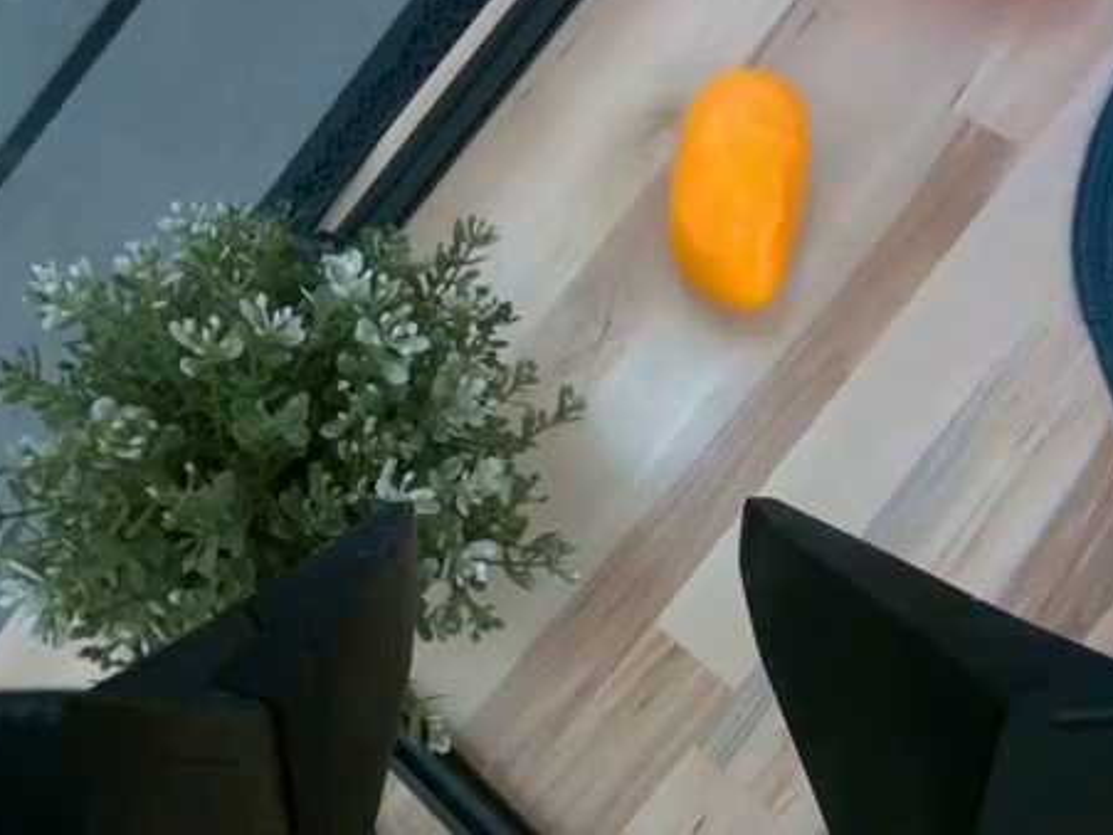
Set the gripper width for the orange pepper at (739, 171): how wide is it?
2.2 in

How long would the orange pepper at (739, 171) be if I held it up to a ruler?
4.2 in

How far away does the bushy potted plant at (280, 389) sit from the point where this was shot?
8.6 in

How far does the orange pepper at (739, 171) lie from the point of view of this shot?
13.3 in

